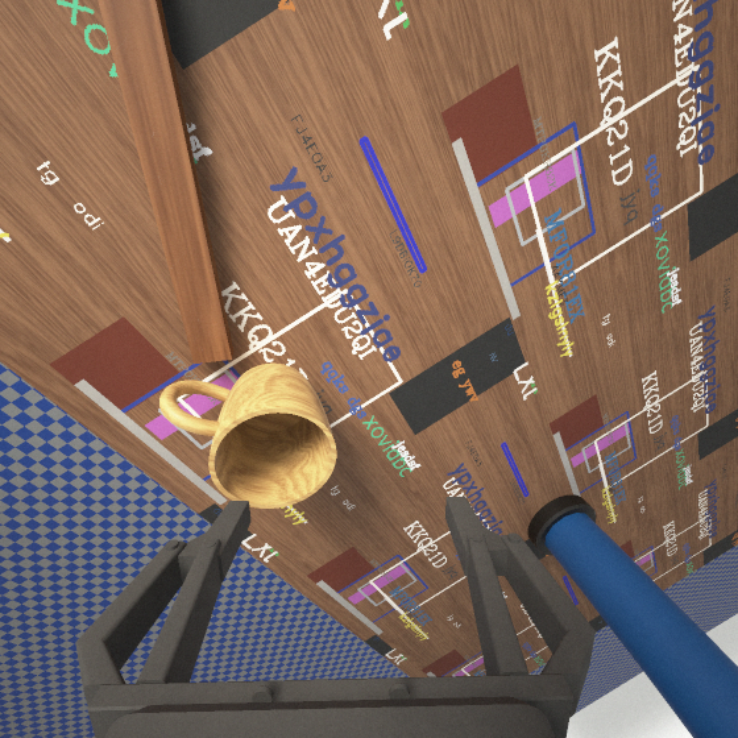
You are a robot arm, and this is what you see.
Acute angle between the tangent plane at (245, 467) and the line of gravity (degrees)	3°
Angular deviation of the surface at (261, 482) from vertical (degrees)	1°
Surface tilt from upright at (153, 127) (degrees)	90°
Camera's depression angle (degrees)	61°
